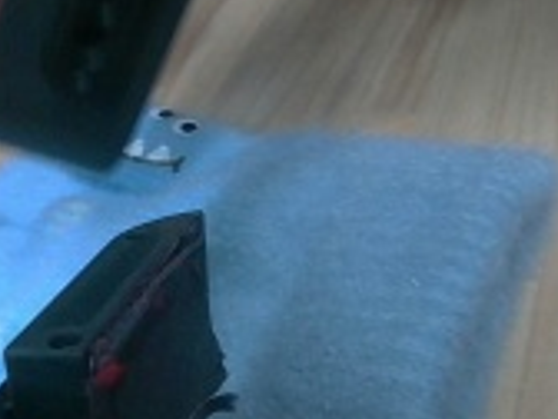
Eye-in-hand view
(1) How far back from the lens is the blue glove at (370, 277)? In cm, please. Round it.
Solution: 12 centimeters from the camera.
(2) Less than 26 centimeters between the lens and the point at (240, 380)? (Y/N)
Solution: Y
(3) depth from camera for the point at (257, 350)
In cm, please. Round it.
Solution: Roughly 11 centimeters from the viewpoint.
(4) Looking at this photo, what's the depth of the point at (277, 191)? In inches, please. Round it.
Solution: About 5 inches from the camera.
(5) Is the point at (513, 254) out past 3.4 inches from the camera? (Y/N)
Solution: Y
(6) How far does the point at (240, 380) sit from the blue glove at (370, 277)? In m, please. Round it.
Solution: The distance is about 0.03 meters.
